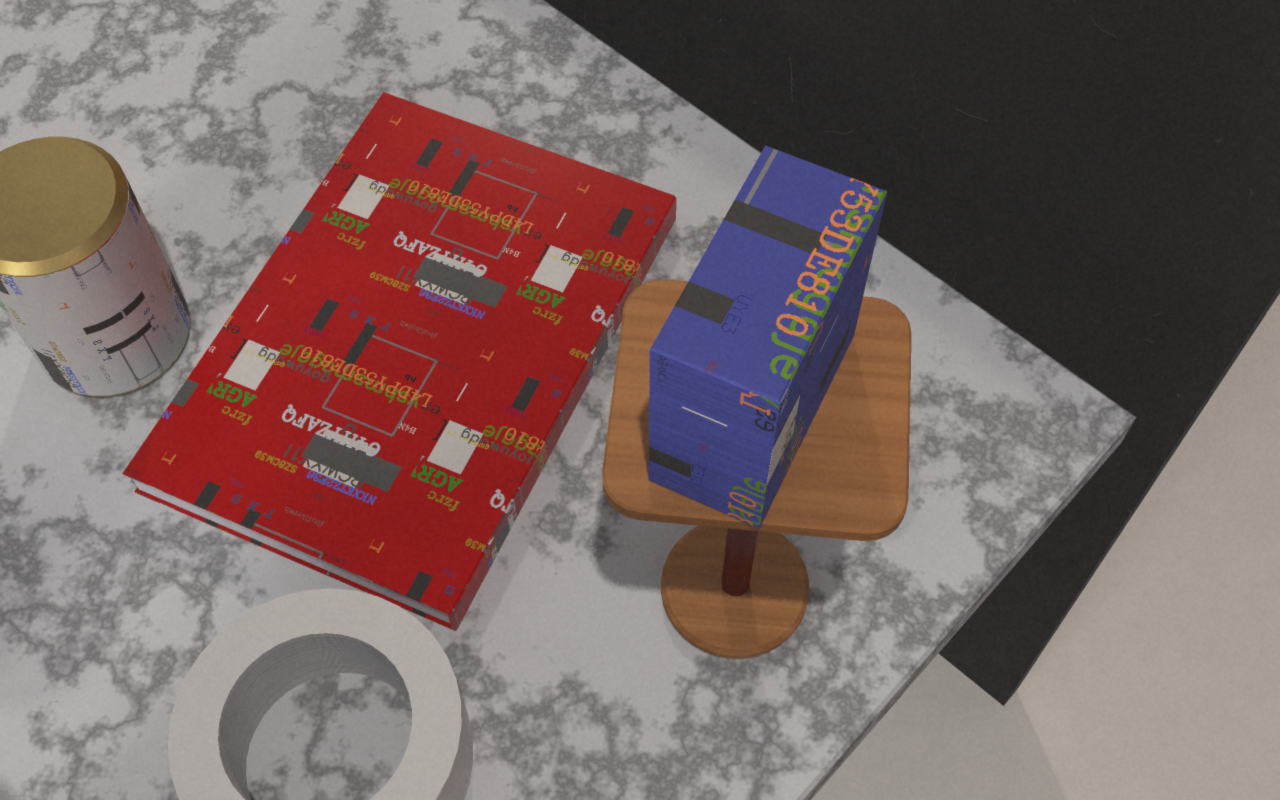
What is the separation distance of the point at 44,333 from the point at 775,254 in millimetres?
377

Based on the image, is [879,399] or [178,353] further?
[178,353]

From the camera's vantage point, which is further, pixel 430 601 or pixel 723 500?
pixel 430 601

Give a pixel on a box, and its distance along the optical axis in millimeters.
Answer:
(760,334), 437 millimeters

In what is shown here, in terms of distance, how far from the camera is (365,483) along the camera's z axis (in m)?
0.681

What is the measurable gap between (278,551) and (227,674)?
88 millimetres

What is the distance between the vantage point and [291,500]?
0.676 meters

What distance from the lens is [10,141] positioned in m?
0.802

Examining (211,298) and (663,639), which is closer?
(663,639)

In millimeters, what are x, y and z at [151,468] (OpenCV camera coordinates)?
(-220, 31, 684)

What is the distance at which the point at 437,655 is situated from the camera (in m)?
0.611

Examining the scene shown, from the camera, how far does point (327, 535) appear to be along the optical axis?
0.668 meters

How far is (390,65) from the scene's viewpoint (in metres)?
0.827

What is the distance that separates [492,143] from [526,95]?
0.178 ft

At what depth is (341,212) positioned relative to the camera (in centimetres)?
75.4

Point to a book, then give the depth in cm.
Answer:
(408, 357), 71.3 cm

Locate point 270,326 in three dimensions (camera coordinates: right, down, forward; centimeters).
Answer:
(-17.6, -3.5, 72.2)

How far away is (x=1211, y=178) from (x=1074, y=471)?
17.3cm

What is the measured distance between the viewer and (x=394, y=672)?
62.4 cm
